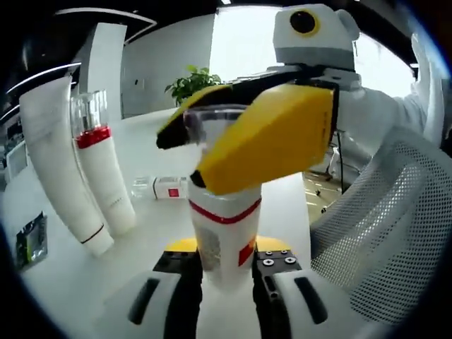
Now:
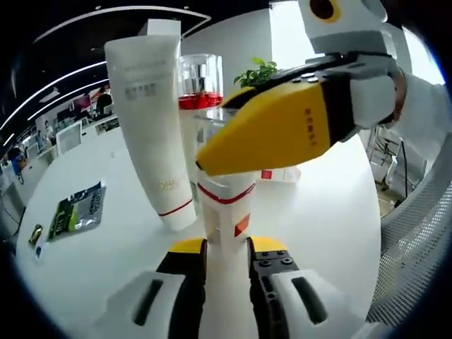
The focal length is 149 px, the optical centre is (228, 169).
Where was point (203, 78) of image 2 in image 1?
[91, 114]
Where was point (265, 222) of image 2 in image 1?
[171, 242]
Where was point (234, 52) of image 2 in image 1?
[173, 59]
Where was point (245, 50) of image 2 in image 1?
[184, 57]
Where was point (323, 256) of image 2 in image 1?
hidden
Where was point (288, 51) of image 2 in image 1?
[227, 56]
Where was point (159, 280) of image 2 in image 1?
on the gripper
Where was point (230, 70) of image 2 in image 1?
[167, 77]
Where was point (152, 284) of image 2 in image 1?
on the gripper
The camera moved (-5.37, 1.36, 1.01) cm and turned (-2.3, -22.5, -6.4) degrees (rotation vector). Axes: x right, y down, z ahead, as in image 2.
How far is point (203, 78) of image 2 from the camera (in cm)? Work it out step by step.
Same point in image 1: (91, 114)
Lens distortion: too large to triangulate
Estimated depth ~ 10.9 cm
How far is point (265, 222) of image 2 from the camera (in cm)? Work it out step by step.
Same point in image 1: (171, 242)
Lens distortion: too large to triangulate
Estimated depth ~ 15.5 cm
